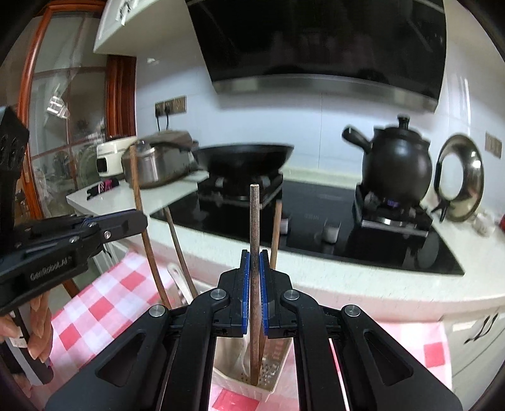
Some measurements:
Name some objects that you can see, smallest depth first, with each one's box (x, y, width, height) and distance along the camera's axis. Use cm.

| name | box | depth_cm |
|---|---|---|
| black ceramic pot | [342, 115, 90, 92] | 35.4 |
| black wok | [192, 144, 102, 34] | 47.0 |
| black gas stove | [170, 175, 294, 100] | 51.2 |
| silver pot lid | [122, 130, 72, 31] | 63.3 |
| white rice cooker | [96, 136, 41, 42] | 78.2 |

